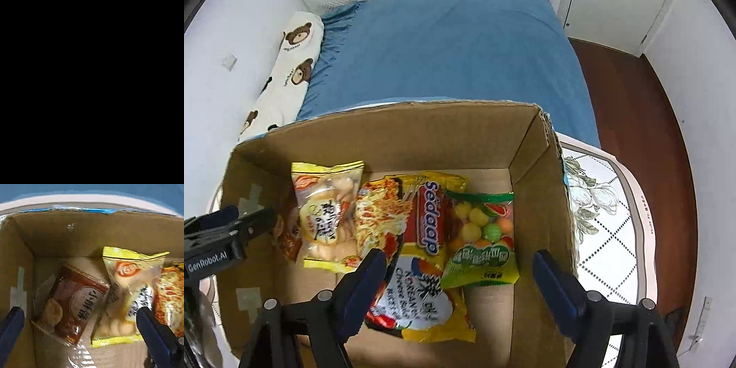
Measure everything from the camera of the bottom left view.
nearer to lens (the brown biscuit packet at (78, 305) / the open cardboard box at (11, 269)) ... open cardboard box
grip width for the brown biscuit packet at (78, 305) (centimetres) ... 5.4
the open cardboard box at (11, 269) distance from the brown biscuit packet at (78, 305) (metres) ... 0.091
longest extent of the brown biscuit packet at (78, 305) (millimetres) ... 82
